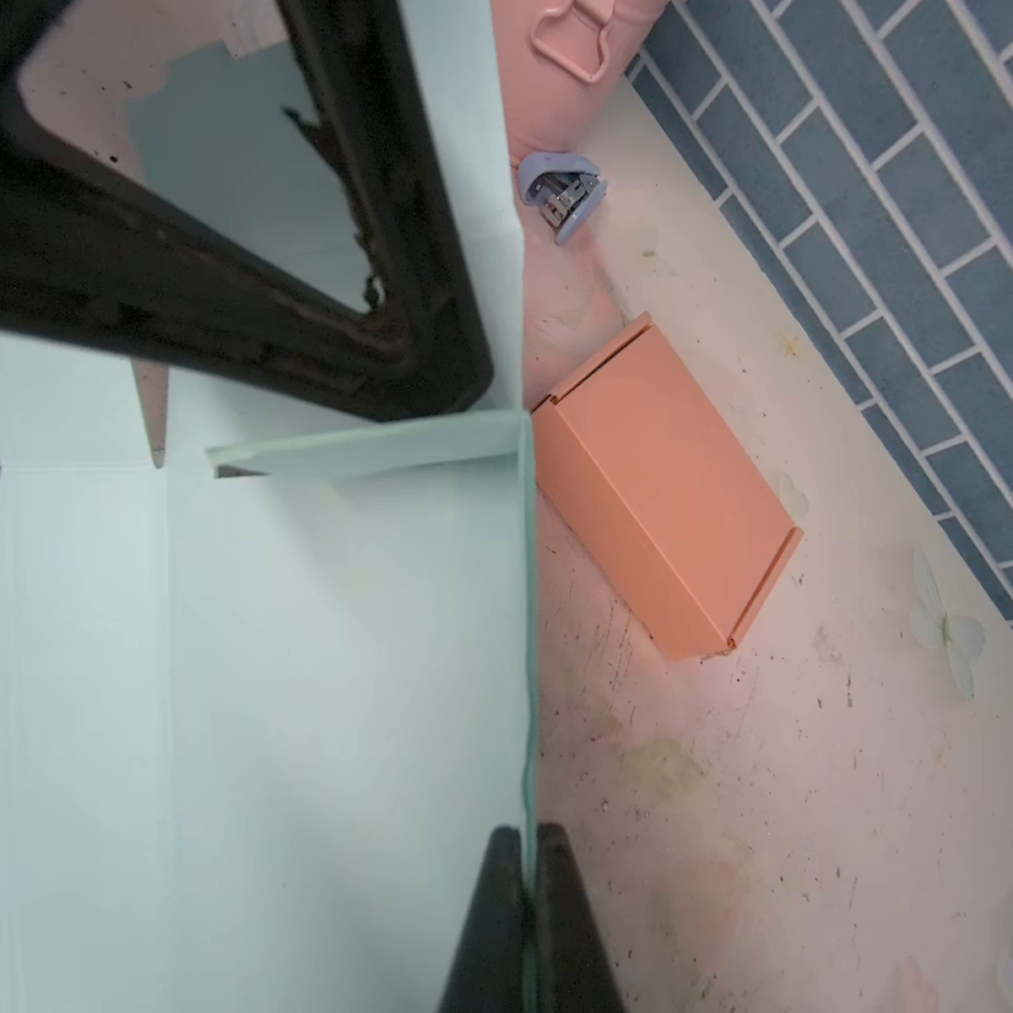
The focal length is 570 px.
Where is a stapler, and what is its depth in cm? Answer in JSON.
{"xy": [560, 196], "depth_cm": 35.6}
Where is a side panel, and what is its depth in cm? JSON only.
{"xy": [49, 656], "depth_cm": 16.4}
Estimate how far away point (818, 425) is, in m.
0.47
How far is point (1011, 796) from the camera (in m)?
0.45
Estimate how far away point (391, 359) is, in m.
0.08
